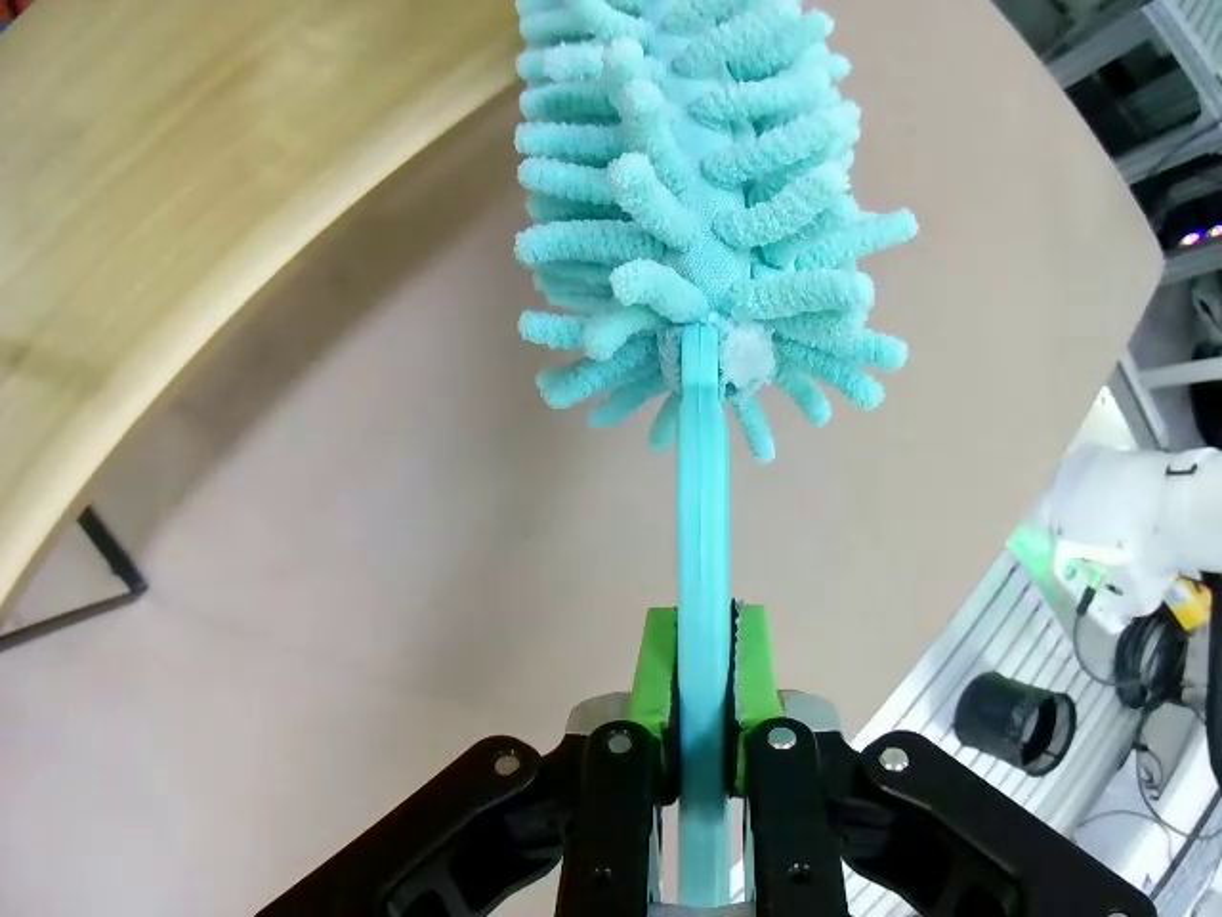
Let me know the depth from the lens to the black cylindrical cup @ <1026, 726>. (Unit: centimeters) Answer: 52.4
